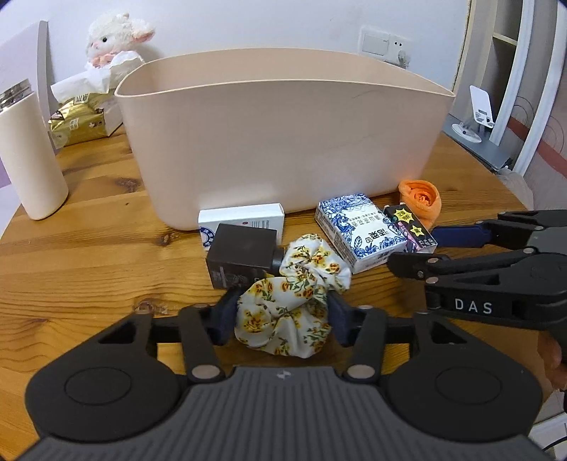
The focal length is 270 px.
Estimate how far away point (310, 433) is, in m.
0.041
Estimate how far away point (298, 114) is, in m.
0.147
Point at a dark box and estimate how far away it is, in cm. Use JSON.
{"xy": [241, 258], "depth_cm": 15.1}
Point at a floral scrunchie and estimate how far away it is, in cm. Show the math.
Location: (291, 301)
Edge pixels: (266, 276), (328, 335)
Size in pixels = √((328 − 266)² + (335 − 276)²) = 86 px
Real size ≈ 4.6 cm
Depth = focal length × real size ÷ size in pixels = 270 × 4.6 ÷ 86 = 14.4 cm
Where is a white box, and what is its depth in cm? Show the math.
Location: (241, 221)
Edge pixels: (199, 211), (283, 224)
Size in pixels = √((283 − 199)² + (224 − 211)²) = 85 px
Real size ≈ 6.0 cm
Depth = focal length × real size ÷ size in pixels = 270 × 6.0 ÷ 85 = 19.1 cm
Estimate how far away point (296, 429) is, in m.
0.042
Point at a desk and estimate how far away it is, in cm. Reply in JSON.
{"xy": [88, 255], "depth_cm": 17.9}
